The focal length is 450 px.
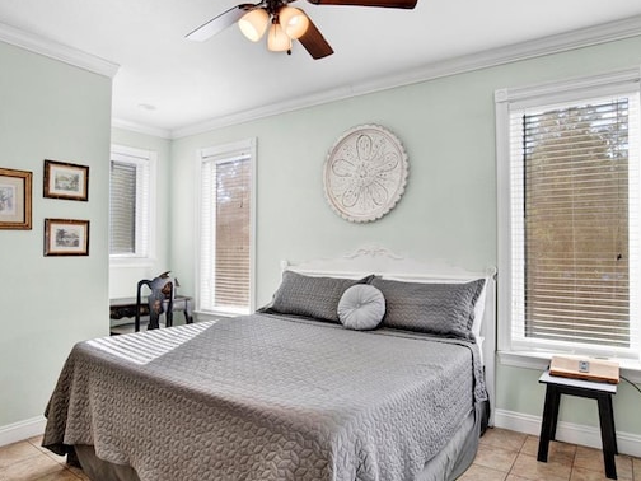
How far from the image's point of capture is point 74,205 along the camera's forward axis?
3262 mm

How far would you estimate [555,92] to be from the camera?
297 centimetres

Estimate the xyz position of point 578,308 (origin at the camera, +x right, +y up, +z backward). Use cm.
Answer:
(168, -44, -293)

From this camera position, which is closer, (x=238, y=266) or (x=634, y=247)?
(x=634, y=247)

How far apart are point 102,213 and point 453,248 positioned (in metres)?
2.71

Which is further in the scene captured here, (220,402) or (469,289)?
(469,289)

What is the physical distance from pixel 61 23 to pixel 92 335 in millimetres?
2177

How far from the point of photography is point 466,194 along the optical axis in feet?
10.8

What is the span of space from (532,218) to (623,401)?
1.25 m

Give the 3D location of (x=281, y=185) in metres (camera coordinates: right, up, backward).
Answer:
(-0.38, 0.53, -4.31)

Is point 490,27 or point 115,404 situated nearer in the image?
point 115,404

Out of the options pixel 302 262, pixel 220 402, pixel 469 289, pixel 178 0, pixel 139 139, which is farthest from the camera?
pixel 139 139

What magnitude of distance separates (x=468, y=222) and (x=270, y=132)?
7.07ft

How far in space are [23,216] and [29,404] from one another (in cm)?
127

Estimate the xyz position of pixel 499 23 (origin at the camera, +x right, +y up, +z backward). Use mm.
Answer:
(1106, 1343, -2789)

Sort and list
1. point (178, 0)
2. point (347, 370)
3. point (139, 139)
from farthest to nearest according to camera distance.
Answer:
point (139, 139) → point (178, 0) → point (347, 370)

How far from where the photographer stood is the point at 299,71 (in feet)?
11.7

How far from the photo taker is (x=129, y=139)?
486 cm

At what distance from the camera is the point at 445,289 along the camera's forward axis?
3005 millimetres

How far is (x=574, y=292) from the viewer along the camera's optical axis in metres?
2.94

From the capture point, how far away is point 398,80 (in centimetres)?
358

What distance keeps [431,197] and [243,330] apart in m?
1.72

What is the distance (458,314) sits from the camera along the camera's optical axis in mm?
2846
